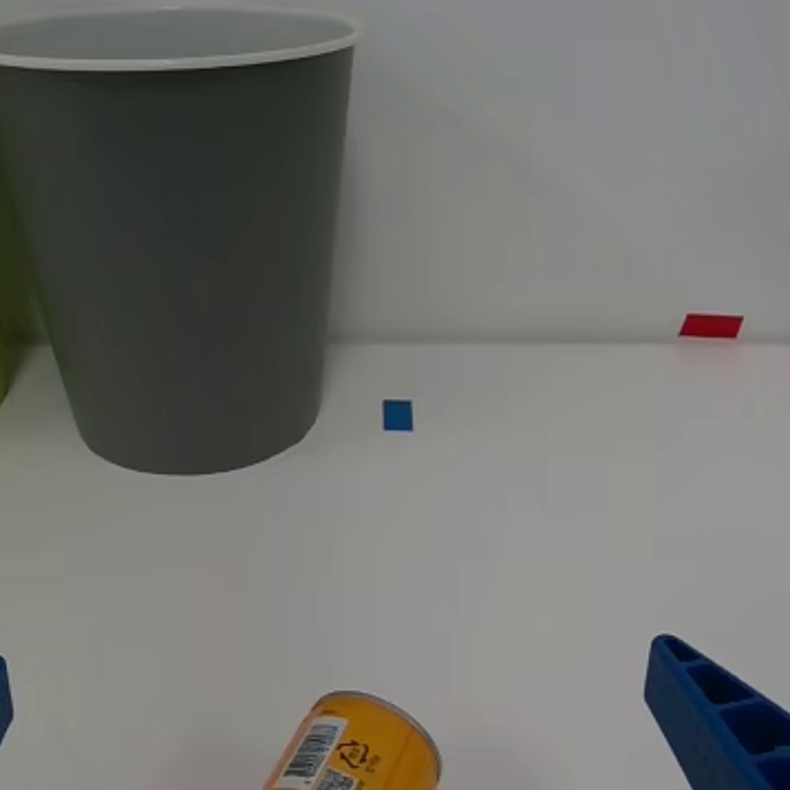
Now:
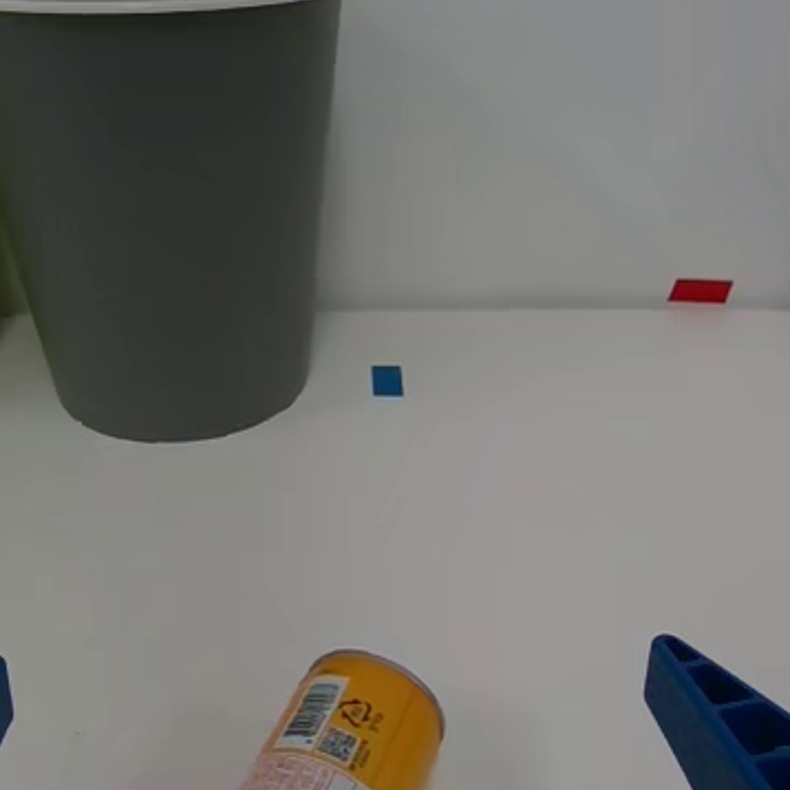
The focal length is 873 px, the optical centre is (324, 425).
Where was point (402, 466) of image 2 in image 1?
[410, 502]
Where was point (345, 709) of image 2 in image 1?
[343, 750]
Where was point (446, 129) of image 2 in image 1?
[459, 168]
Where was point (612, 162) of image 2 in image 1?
[622, 201]
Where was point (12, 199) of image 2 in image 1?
[34, 242]
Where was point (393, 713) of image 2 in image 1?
[390, 755]
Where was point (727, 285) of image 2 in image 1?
[737, 321]
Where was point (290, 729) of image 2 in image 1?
[289, 769]
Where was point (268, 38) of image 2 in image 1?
[281, 92]
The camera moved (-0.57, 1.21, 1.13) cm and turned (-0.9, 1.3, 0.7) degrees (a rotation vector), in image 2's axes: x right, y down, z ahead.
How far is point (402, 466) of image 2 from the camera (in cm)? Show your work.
In image 1: (410, 502)
Lens distortion: small
Corrected for the turn = (410, 502) rotated by (0.9, -1.3, -0.7) degrees = (391, 487)
Shift in y = 487 − 466 = 21 px
Pixels from centre = 487 − 425 = 62 px
Depth = (focal length × move down − pixels from centre × move ahead) ÷ shift = (873 × 1.21 − 62 × 1.13) ÷ 21 = (1056.33 − 70.06) ÷ 21 = 986.27 ÷ 21 = 47.0 cm
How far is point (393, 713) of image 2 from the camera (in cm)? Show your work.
In image 1: (390, 755)
Lens distortion: small
Corrected for the turn = (390, 755) rotated by (0.9, -1.3, -0.7) degrees = (374, 738)
Shift in y = 738 − 713 = 25 px
Pixels from centre = 738 − 425 = 313 px
Depth = (focal length × move down − pixels from centre × move ahead) ÷ shift = (873 × 1.21 − 313 × 1.13) ÷ 25 = (1056.33 − 353.69) ÷ 25 = 702.64 ÷ 25 = 28.1 cm
